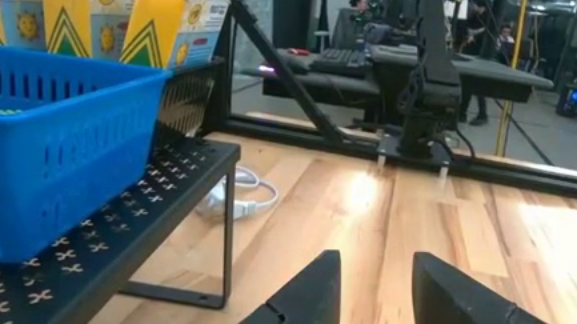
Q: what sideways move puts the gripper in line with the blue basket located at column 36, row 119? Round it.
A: 10 cm left
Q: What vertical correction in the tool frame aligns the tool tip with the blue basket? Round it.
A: 3 cm up
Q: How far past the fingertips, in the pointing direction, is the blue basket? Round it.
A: 3 cm
